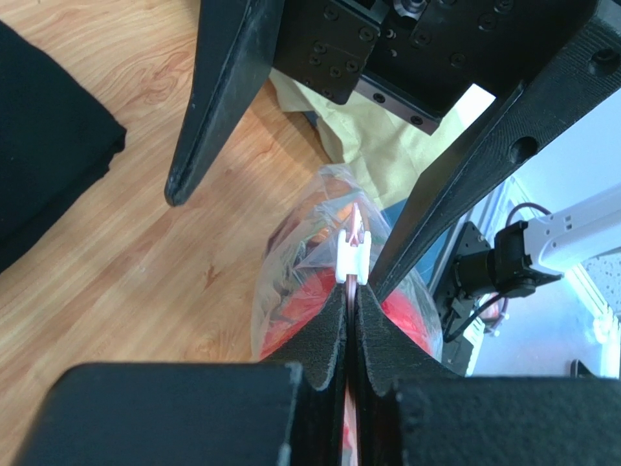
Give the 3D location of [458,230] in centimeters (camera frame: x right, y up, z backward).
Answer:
(23.9, 0.5, -65.2)

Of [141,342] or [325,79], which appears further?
[141,342]

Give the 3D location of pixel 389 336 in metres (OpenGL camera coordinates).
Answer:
(0.018, -0.023, -0.093)

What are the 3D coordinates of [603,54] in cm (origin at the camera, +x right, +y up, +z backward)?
(8.3, 5.1, -11.1)

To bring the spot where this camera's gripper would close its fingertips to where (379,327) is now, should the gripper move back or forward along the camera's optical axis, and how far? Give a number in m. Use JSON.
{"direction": "back", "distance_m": 0.049}

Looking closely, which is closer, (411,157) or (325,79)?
(325,79)

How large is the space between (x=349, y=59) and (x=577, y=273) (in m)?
0.912

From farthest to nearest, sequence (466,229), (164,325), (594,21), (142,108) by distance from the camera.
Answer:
(466,229), (142,108), (164,325), (594,21)

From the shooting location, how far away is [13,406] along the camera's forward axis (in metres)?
0.305

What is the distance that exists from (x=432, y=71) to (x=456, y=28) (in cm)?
3.2

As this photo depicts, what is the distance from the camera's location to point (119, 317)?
1.165 ft

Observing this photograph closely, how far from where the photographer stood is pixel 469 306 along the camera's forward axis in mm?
595

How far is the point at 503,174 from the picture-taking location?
5.40 inches

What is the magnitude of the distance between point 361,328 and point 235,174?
1.229 feet

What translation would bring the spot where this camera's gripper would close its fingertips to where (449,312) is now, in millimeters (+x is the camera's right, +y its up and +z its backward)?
(181, -91, -424)

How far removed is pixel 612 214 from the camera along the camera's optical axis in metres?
0.388

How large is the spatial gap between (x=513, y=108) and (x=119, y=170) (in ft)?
1.139

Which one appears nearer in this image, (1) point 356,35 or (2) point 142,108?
(1) point 356,35

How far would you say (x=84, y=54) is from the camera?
0.397 metres

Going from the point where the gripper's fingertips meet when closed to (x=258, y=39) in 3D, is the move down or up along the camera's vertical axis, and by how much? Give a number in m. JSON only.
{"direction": "up", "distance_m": 0.088}

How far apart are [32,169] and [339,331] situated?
32.4cm

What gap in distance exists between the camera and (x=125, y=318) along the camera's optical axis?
1.172ft

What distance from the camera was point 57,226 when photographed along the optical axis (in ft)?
1.143

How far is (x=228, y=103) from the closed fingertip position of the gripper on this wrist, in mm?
79

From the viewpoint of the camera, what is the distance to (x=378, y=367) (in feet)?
0.247

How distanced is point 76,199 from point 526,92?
13.48 inches

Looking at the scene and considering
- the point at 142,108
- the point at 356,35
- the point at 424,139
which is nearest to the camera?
the point at 356,35
